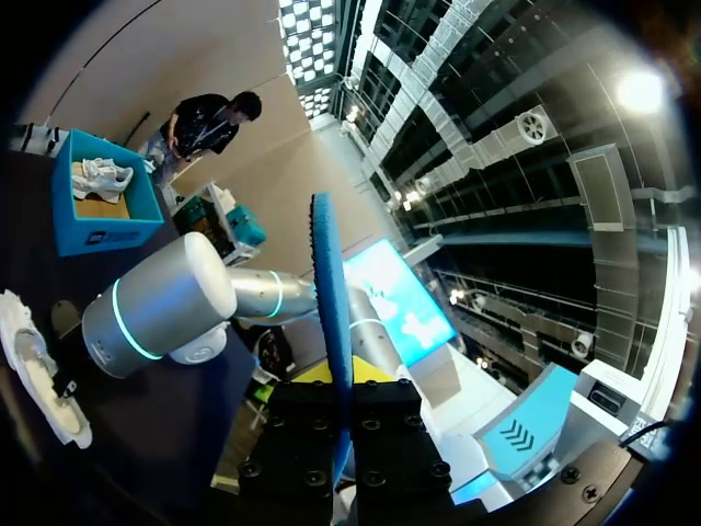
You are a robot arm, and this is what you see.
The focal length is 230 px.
does the camera sit more than 200 cm from point [368, 124]
True or false?
True.
Let me check the distance from point [510, 307] to point [367, 189]. Round it.
563 cm.
Please report the distance between the lens and point [367, 189]. Round it.
739 cm.
How far does point [510, 307] lie from the point of view of this shot? Round it.
461 cm.
Along the viewing direction, how far away is point [490, 93]? Round it.
240 cm.
What is the depth value of point [278, 94]? Round it.
182 cm.
Which one is closer to the lens, point [378, 158] or point [536, 335], in this image?
Point [536, 335].
Q: distance between point [536, 335] and point [278, 94]? Round it.
646 cm.
